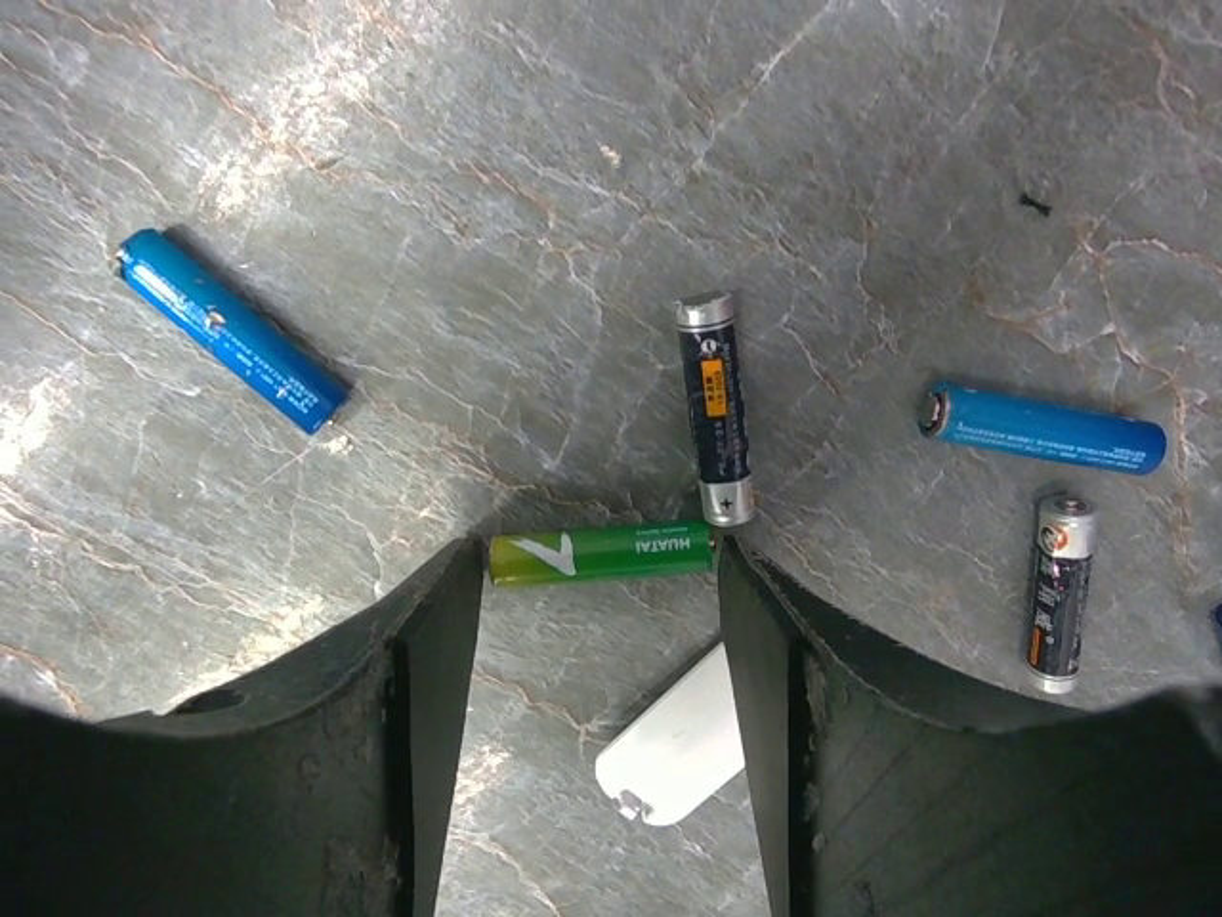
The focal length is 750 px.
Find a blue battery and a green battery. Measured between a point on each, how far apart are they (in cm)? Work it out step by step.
Blue battery: pixel (233, 358), depth ≈ 12.7 cm
Green battery: pixel (602, 554), depth ≈ 14.4 cm
Offset in the image plane ≈ 7.2 cm
Depth offset = 14.4 − 12.7 = 1.7 cm
Distance = √(offset in the image plane² + depth offset²) = √(7.2² + 1.7²) = 7.4 cm
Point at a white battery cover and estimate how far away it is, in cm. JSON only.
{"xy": [673, 757], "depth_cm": 16.5}
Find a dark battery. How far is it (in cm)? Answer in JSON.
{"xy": [713, 409], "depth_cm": 13.1}
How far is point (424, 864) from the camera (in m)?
0.099
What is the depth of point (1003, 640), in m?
0.161
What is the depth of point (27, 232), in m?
0.129
